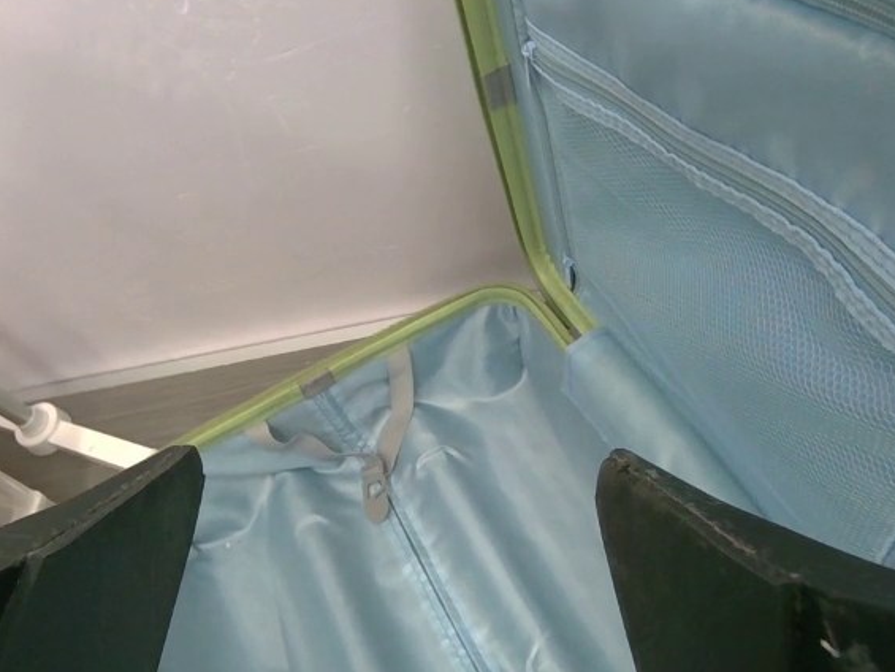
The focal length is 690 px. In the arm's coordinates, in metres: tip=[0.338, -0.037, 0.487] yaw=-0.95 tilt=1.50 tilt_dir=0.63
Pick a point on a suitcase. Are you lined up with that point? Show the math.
Suitcase: pixel (794, 154)
Where the gripper would land if lowered vertically: below the picture
Offset right in the picture ≈ 0.136 m
Offset up in the picture ≈ 0.137 m
Picture right, in the arm's axes = (cos(yaw), sin(yaw)) = (cos(-0.95), sin(-0.95)) = (0.582, -0.813)
Picture up, in the arm's axes = (-sin(yaw), cos(yaw)) = (0.813, 0.582)
Move = offset right × picture right + offset up × picture up = 0.136 × (0.582, -0.813) + 0.137 × (0.813, 0.582) = (0.191, -0.031) m
Target = tip + move = (0.338, -0.037) + (0.191, -0.031) = (0.529, -0.068) m
Length of the move = √(0.191² + (-0.031)²) = 0.193 m
Lined up (within 0.02 m)? 0.193 ≥ 0.02, so no
